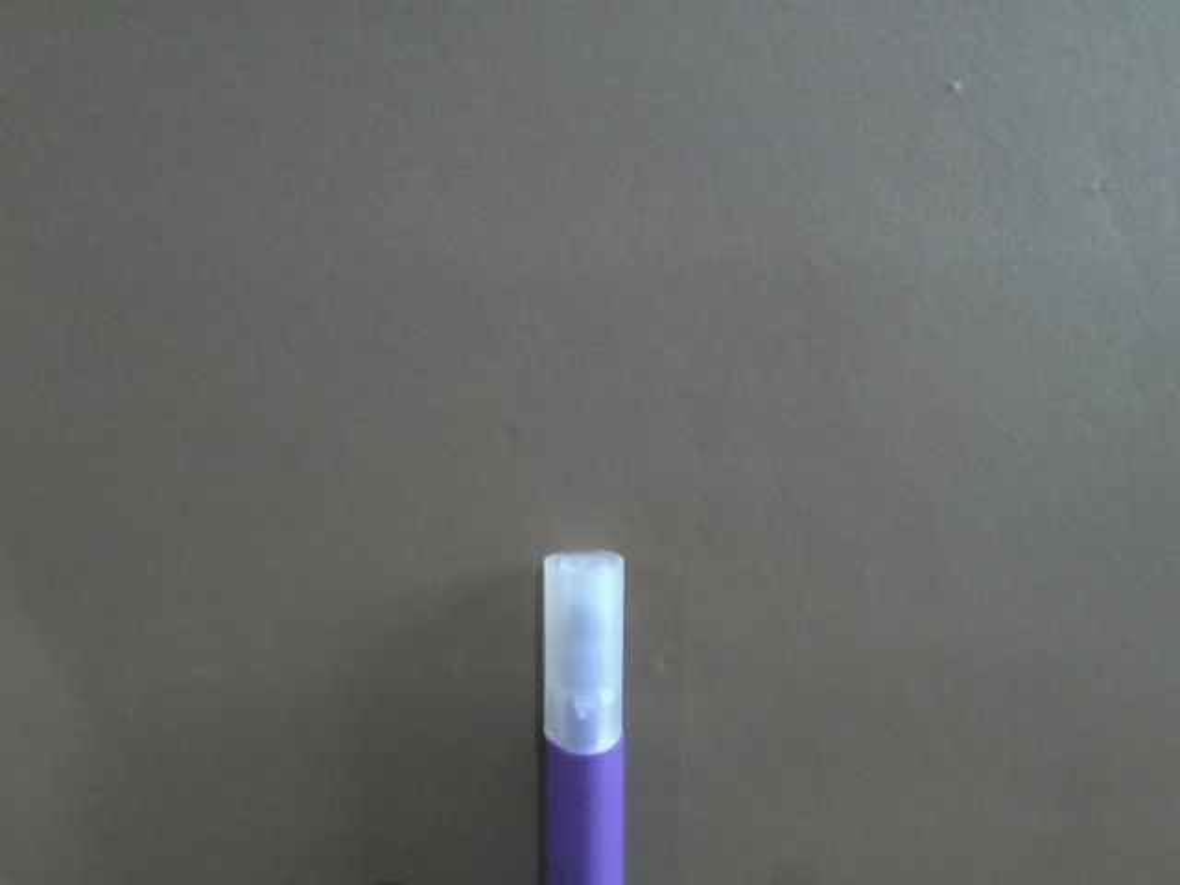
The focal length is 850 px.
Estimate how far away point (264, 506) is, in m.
0.165
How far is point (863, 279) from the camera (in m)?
0.170
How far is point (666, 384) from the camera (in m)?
0.169
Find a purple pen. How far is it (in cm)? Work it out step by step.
Pixel: (583, 581)
Opposite edges: (544, 718), (622, 718)
Size in the image = 622 - 544 = 78 px
Real size ≈ 1.5 cm
Distance = focal length * real size / size in the image = 850 * 1.5 / 78 = 16.3 cm
